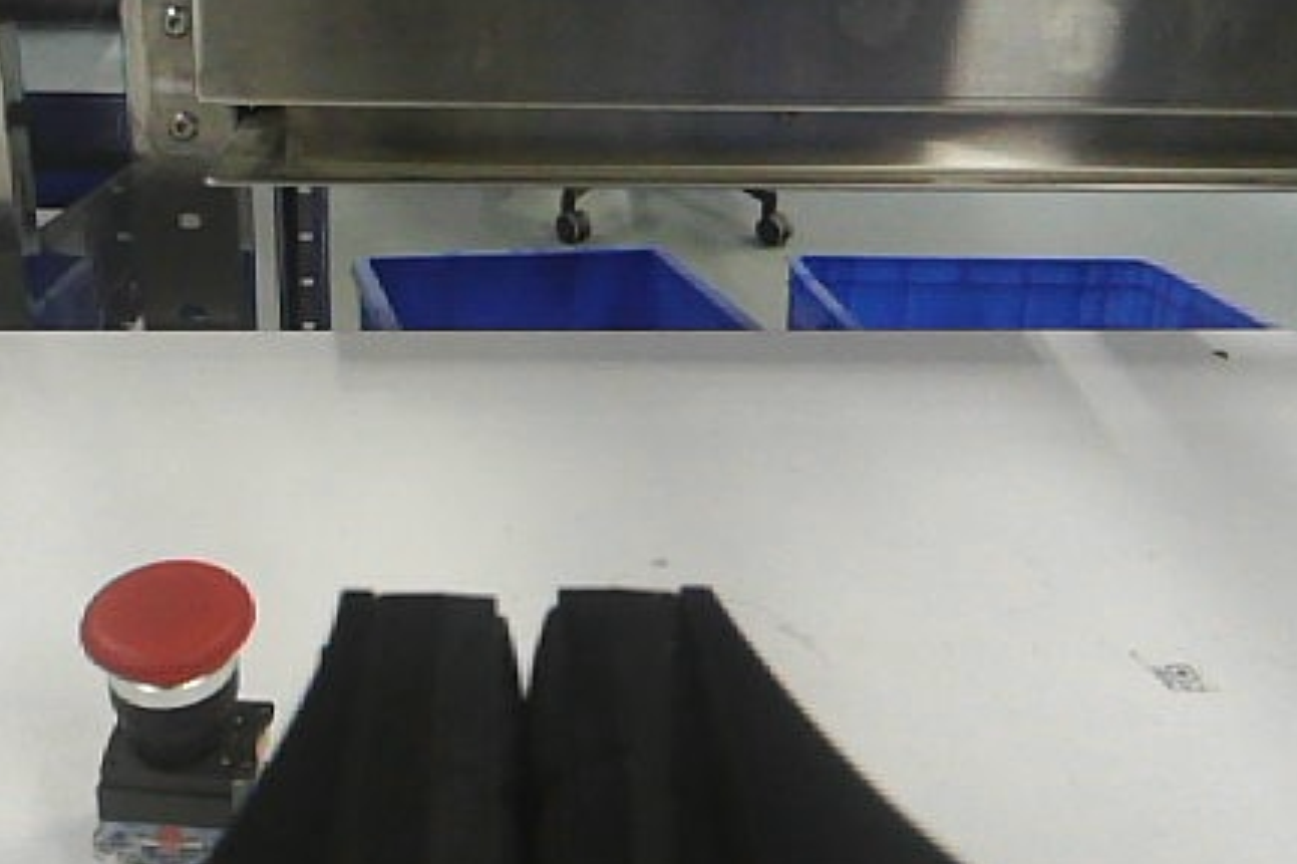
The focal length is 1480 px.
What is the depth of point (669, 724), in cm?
9.4
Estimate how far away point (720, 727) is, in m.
0.092
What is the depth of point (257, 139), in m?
0.587
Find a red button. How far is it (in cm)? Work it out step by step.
Position in the image: (160, 624)
Opposite edges: (82, 623), (254, 623)
Size in pixels = 254 - 82 = 172 px
Physical size ≈ 3.8 cm
Distance = focal length * physical size / size in pixels = 1480 * 3.8 / 172 = 32.7 cm
